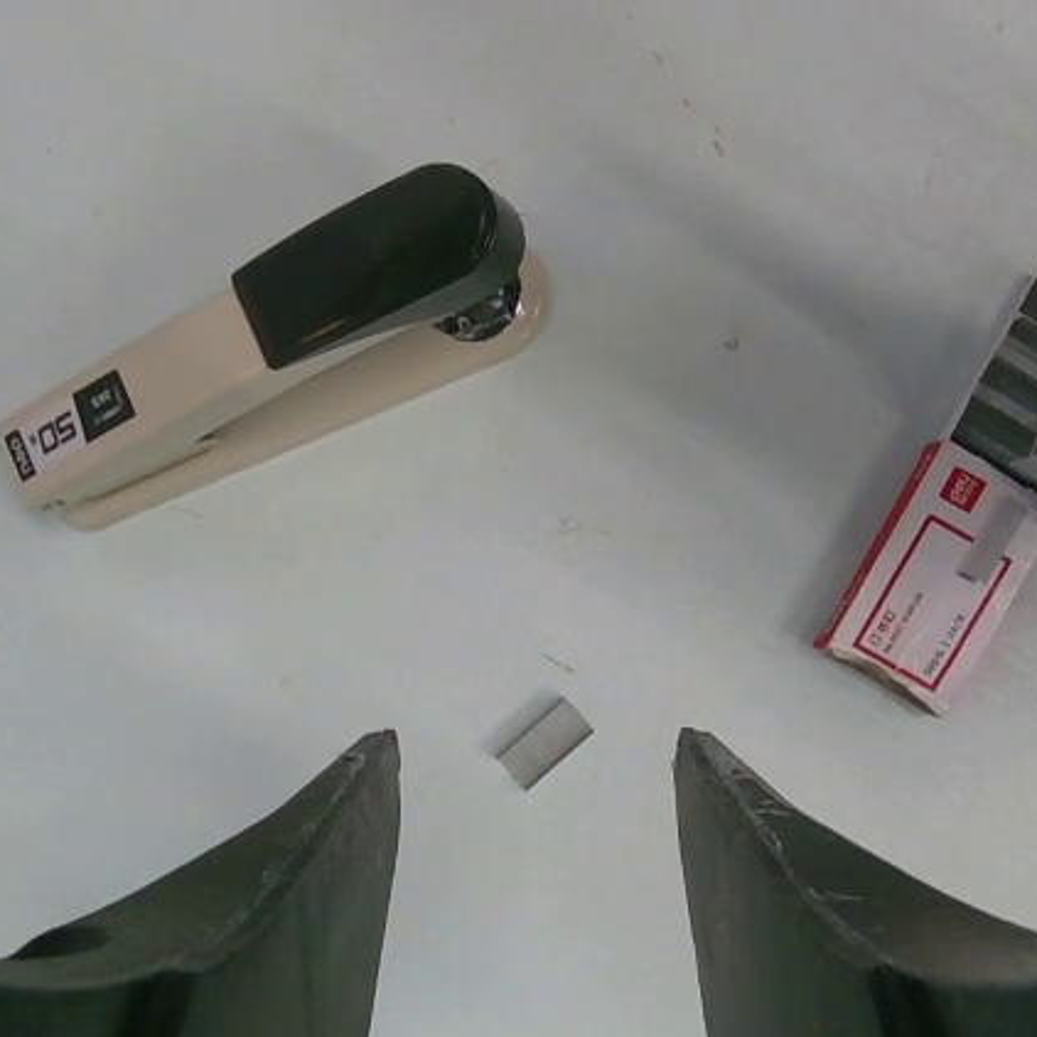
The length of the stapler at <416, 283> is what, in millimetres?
About 143 millimetres

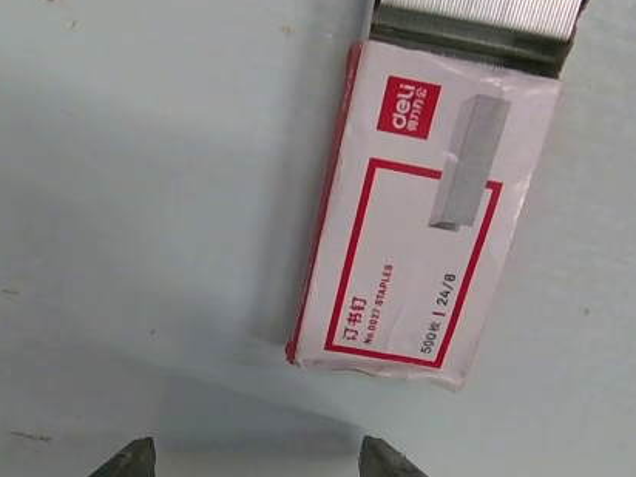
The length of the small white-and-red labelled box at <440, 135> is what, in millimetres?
About 64 millimetres

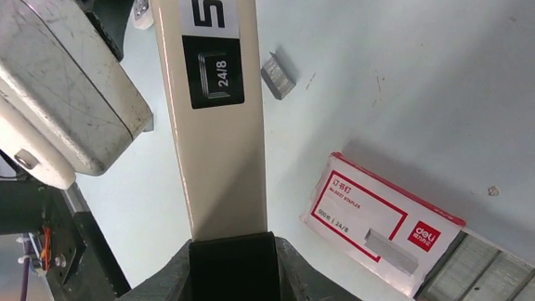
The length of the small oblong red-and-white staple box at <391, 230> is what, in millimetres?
About 69 millimetres

